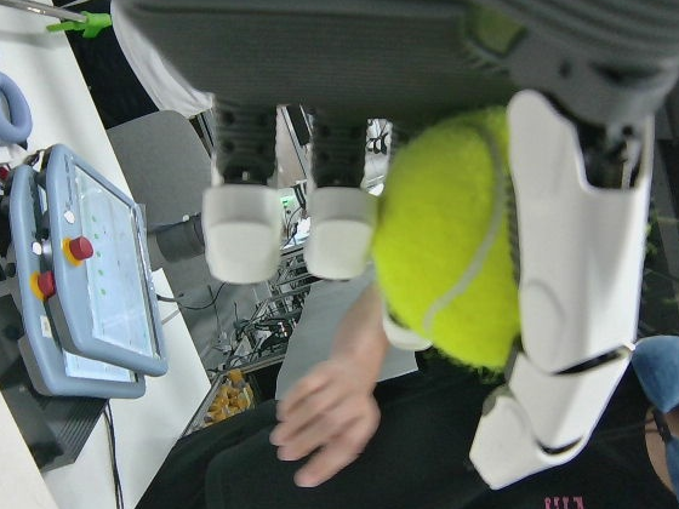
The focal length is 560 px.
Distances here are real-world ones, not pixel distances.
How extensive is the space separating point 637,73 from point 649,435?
85.7cm

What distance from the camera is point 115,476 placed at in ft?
2.705

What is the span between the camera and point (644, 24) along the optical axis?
5.9cm

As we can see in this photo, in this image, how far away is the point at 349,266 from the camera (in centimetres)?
15.4

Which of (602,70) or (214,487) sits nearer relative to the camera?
(602,70)

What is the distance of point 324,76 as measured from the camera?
9.7 centimetres

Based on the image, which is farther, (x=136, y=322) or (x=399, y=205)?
(x=136, y=322)

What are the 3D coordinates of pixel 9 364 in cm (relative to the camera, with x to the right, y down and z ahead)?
(-40.5, 13.5, 69.2)

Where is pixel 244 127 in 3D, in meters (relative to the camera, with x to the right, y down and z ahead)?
(-0.022, -0.030, 0.132)

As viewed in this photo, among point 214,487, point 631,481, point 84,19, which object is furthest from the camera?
point 84,19

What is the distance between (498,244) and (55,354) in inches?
25.38

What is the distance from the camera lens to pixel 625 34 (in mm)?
60

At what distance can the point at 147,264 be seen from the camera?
889 millimetres

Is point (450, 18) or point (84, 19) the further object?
point (84, 19)

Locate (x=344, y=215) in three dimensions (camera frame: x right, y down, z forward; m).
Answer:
(0.001, -0.010, 0.139)

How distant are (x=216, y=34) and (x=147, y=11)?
10mm

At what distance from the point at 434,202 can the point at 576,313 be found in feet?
0.122

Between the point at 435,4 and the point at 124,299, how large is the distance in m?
0.767

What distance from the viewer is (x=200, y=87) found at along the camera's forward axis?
103 mm

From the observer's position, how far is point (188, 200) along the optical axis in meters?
1.467

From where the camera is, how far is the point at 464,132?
0.351 feet

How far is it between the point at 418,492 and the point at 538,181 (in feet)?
2.739

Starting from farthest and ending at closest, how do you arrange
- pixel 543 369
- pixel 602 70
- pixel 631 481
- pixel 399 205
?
pixel 631 481
pixel 399 205
pixel 543 369
pixel 602 70
